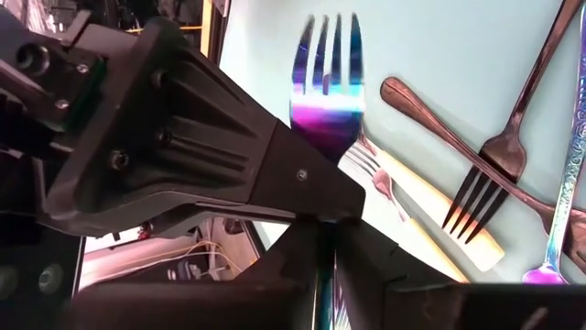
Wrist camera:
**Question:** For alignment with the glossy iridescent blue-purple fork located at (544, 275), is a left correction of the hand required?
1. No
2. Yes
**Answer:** 1. No

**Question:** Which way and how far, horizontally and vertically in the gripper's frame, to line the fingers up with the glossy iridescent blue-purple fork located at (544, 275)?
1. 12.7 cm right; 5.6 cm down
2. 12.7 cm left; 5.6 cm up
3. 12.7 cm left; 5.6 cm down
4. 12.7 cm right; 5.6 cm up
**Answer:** 1. 12.7 cm right; 5.6 cm down

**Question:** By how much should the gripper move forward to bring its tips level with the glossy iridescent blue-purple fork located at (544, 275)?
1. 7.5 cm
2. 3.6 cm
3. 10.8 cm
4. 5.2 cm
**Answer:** 2. 3.6 cm

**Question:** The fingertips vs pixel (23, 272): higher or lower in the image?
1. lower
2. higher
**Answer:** 2. higher

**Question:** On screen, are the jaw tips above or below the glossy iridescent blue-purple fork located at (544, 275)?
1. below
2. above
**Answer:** 2. above

